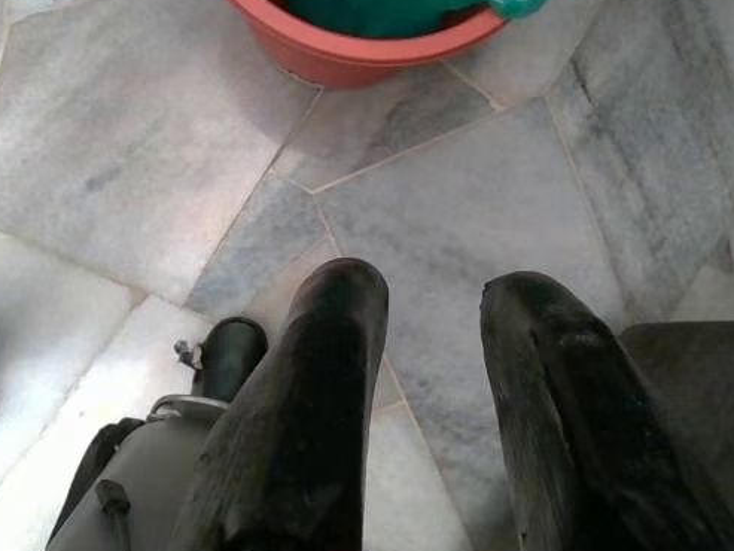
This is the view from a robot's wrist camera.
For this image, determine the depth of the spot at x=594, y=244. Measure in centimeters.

approx. 69.4 centimetres

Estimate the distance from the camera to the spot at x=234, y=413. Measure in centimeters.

approx. 7.0 centimetres

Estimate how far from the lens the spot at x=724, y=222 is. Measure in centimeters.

approx. 72.7 centimetres

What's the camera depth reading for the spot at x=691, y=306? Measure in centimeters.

approx. 72.5 centimetres

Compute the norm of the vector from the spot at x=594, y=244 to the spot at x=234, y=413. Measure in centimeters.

approx. 68.7 centimetres

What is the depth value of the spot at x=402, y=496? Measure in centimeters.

approx. 67.8 centimetres

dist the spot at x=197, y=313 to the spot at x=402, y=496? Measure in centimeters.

approx. 30.6 centimetres

